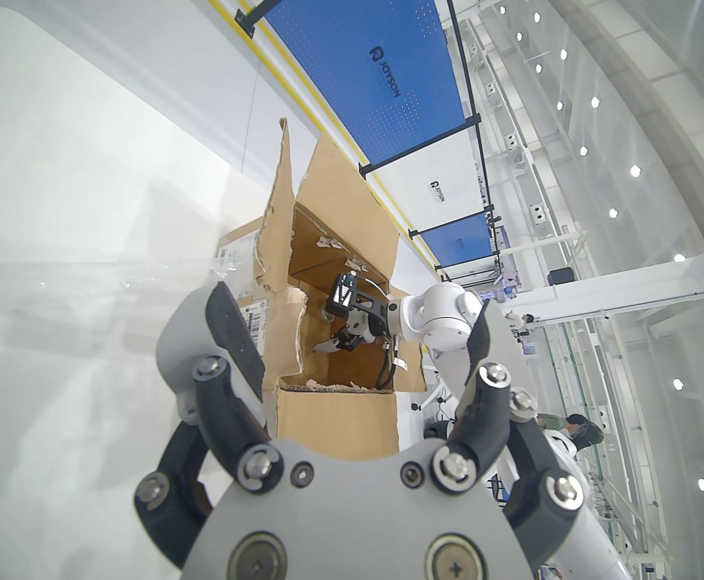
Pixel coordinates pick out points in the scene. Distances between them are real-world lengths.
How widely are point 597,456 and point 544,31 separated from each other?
8.466 m

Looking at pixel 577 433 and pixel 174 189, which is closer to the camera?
pixel 174 189

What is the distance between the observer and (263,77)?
1607 mm

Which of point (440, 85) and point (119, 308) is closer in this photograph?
point (119, 308)

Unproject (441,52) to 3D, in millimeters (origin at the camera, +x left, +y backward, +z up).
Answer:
(-580, -1730, 1656)

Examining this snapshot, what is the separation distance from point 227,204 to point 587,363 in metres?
7.125

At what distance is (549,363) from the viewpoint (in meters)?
5.478

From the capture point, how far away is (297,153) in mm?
1793

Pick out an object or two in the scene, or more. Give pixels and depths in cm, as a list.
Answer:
- box (340, 423): 32.1 cm

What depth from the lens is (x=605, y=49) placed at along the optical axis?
3.666 metres

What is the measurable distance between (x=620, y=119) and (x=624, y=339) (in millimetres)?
4179

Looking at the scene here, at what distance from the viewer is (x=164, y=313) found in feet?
1.071

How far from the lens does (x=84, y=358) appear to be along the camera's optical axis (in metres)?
0.250

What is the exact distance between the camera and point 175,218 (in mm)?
361

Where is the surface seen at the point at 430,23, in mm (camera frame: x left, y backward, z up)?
(-463, -1566, 1708)

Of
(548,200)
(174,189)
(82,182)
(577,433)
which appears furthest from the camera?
(548,200)

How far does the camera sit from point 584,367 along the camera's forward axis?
5.193m

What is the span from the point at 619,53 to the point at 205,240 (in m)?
6.483
